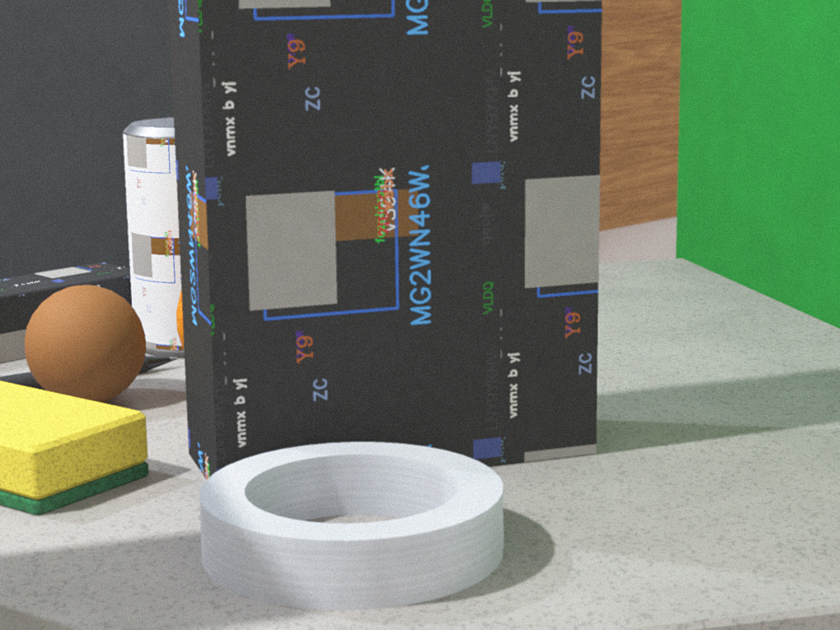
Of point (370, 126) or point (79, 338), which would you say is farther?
point (79, 338)

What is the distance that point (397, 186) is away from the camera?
0.631 metres

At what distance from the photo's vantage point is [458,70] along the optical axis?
2.067 feet

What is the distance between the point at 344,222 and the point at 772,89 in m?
0.430

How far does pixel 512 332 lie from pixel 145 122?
294mm

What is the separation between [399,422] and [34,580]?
0.541ft

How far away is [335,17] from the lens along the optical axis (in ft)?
2.001

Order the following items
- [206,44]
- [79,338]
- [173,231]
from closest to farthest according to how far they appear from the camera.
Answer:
1. [206,44]
2. [79,338]
3. [173,231]

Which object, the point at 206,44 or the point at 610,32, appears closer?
the point at 206,44

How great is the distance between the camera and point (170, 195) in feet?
2.742

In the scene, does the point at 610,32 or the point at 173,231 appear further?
the point at 610,32

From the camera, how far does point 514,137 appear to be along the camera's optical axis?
0.643 meters

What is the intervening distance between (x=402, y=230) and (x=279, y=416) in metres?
0.088

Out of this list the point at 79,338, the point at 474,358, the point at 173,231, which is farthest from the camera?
the point at 173,231

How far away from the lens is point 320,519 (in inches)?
24.02

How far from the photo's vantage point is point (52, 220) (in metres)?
1.363

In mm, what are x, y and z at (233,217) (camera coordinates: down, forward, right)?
(-37, 613, -71)

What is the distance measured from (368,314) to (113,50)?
0.777 metres

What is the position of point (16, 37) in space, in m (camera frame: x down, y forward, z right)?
(-0.228, 1.325, -0.331)

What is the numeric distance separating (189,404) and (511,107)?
7.23 inches

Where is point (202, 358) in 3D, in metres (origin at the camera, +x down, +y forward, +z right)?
(0.017, 0.642, -0.087)

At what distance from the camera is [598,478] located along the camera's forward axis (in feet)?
2.145

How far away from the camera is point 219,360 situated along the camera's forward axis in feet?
2.043
